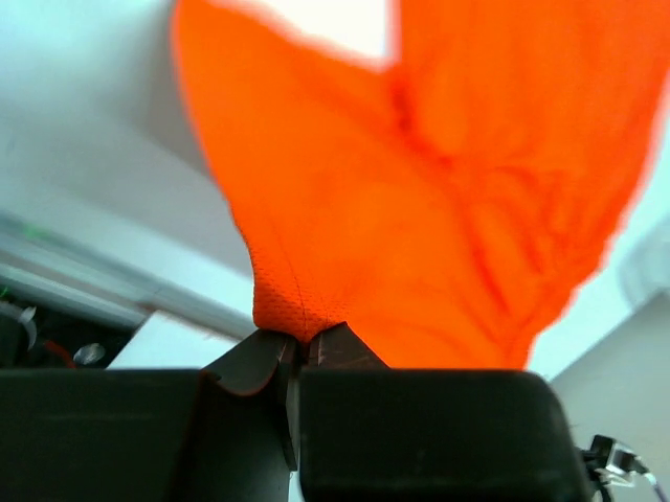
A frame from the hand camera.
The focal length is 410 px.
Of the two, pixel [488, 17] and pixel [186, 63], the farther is pixel [488, 17].
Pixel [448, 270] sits 16.5 inches from the camera.
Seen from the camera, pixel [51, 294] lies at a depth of 12.2 inches.
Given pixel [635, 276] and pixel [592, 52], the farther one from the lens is pixel [635, 276].
